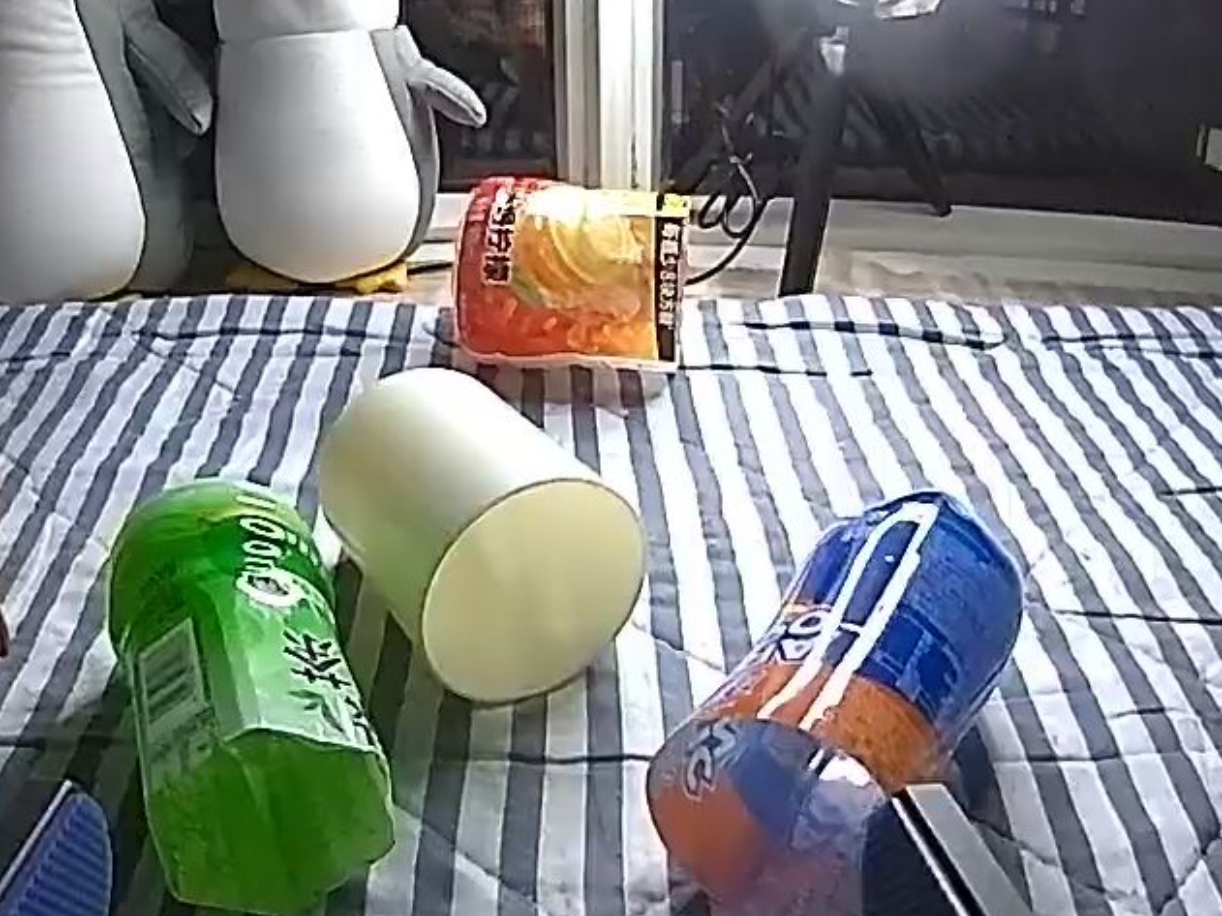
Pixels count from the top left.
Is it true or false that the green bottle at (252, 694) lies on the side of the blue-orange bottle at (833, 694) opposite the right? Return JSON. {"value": "true"}
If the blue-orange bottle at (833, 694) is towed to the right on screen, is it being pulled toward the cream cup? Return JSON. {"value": "no"}
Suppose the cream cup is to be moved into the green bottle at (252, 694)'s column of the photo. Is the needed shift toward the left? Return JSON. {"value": "yes"}
